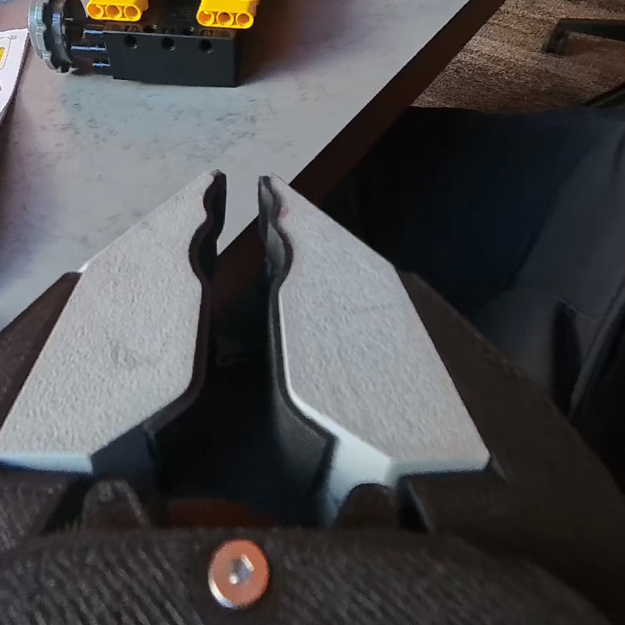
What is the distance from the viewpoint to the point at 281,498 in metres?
0.16

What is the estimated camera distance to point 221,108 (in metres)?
0.20

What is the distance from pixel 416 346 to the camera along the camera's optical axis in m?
0.09

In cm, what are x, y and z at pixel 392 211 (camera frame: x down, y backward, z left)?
(-7.2, -34.3, -5.1)

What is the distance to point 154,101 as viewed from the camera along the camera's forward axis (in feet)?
0.66

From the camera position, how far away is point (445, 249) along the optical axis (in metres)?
0.33

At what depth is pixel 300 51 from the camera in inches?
8.68

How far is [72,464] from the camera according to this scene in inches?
2.53

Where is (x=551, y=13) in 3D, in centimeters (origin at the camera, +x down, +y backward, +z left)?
(-85.2, -137.7, -66.0)

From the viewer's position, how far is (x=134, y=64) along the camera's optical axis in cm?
19.5

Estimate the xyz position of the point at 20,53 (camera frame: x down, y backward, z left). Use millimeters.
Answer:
(-132, -217, 150)

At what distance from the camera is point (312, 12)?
0.779 ft
